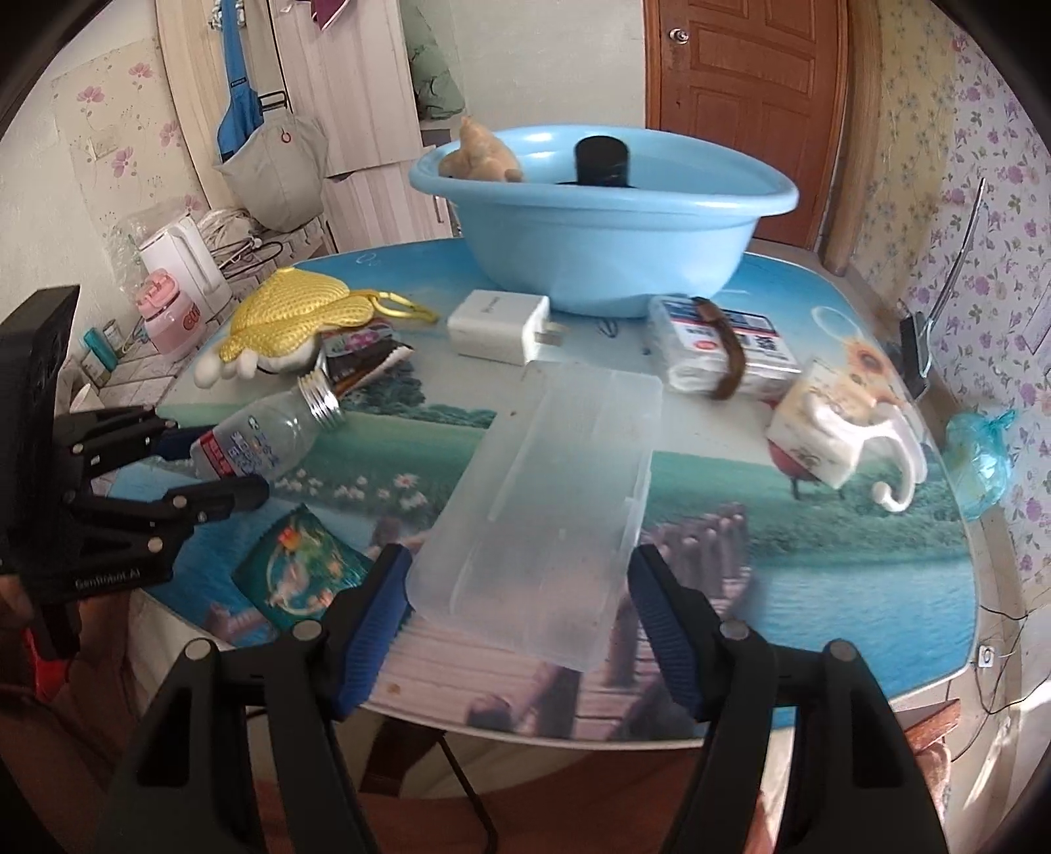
- In a pixel editor, which arrow, left or right, would you hold to drag a marker placed on the white charger over to the tissue pack?
- right
- After turning this image 90 degrees to the left, is the tissue pack in the top or bottom half?
- top
- A person stands across from the camera looking straight at it. To that person, is the white charger on the left or right side of the mug?
- right
